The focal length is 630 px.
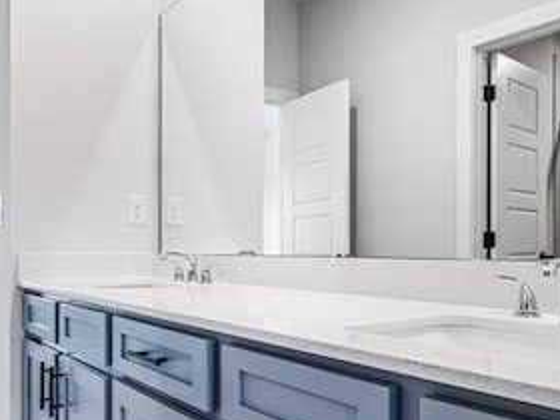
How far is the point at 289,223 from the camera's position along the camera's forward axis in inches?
80.8

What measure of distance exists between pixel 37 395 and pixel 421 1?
1.76 m

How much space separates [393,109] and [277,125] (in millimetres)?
524

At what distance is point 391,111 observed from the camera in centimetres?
167

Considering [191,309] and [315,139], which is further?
[315,139]

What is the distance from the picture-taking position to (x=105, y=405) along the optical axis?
1.61 meters

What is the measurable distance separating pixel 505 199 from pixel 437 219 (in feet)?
0.63

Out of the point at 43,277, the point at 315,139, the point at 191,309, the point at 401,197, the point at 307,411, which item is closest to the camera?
the point at 307,411

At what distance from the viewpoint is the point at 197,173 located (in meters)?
2.53

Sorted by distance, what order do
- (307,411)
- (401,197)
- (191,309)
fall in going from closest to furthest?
(307,411) < (191,309) < (401,197)

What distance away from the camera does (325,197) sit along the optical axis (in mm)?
1907

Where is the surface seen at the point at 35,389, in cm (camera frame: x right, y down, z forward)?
(-84, 62, 219)

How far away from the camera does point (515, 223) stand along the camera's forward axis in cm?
137

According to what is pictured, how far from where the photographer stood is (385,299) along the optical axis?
1.64m

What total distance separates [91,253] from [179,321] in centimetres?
138

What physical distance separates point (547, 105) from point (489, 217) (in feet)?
0.91

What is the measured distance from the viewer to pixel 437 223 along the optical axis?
1.54 metres

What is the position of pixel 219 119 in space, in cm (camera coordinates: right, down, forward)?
(-23, -35, 243)

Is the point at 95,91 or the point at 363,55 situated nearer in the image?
the point at 363,55

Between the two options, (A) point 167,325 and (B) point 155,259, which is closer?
(A) point 167,325

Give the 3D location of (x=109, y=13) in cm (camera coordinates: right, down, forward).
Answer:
(-70, -81, 265)

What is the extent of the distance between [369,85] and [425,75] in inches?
8.1

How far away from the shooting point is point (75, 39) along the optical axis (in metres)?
2.55
